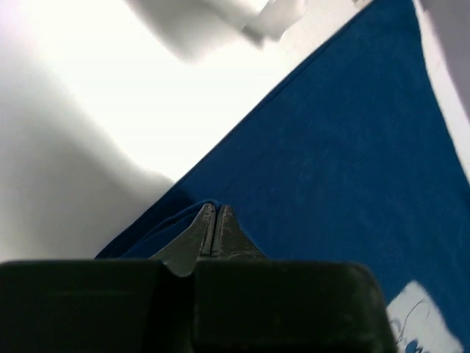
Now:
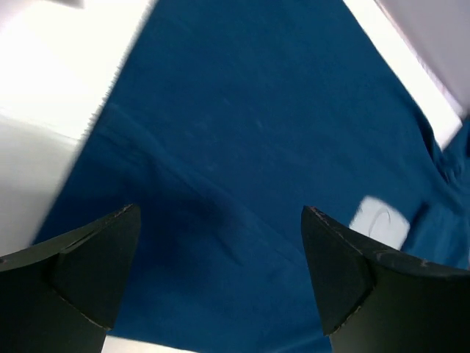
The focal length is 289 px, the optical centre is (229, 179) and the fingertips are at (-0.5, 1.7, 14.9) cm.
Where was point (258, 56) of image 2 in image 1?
[362, 125]
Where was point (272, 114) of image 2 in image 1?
[358, 174]
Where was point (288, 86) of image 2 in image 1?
[378, 157]
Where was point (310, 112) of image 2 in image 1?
[387, 185]
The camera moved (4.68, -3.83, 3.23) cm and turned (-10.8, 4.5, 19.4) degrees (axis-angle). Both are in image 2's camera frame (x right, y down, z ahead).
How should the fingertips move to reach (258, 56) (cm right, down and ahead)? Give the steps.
Same point in image 1: (362, 125)
Lens distortion: small
Without the rotation = (362, 125) rotated by (10.8, -4.5, -19.4) degrees = (308, 29)
Shift in x = 308 − 258 = 50 px
Pixels from centre = 308 − 229 = 79 px
Depth = (focal length × move right − pixels from centre × move ahead) ÷ shift = (289 × 4.68 − 79 × 3.23) ÷ 50 = (1352.52 − 255.17) ÷ 50 = 1097.35 ÷ 50 = 21.9 cm
Right of the camera = (x − centre x) × depth ÷ focal length = (258 − 229) × 21.9 ÷ 289 = 2.2 cm
Down from the camera = (y − centre y) × depth ÷ focal length = (56 − 179) × 21.9 ÷ 289 = -9.3 cm
Offset = (right, down, depth) − fingertips = (2.2, -9.3, 21.9) − (-0.5, 1.7, 14.9) = (2.7, -11.0, 7.0) cm
Is that point where the fingertips would close? no
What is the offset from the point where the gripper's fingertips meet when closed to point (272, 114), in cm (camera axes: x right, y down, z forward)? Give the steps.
Same point in image 1: (358, 174)
Lens distortion: small
Without the rotation = (358, 174) rotated by (10.8, -4.5, -19.4) degrees = (318, 81)
Shift in x = 318 − 272 = 46 px
Pixels from centre = 318 − 229 = 89 px
Depth = (focal length × move right − pixels from centre × move ahead) ÷ shift = (289 × 4.68 − 89 × 3.23) ÷ 46 = (1352.52 − 287.47) ÷ 46 = 1065.05 ÷ 46 = 23.2 cm
Right of the camera = (x − centre x) × depth ÷ focal length = (272 − 229) × 23.2 ÷ 289 = 3.5 cm
Down from the camera = (y − centre y) × depth ÷ focal length = (114 − 179) × 23.2 ÷ 289 = -5.2 cm
Offset = (right, down, depth) − fingertips = (3.5, -5.2, 23.2) − (-0.5, 1.7, 14.9) = (4.0, -6.9, 8.3) cm
Is that point where the fingertips would close? no
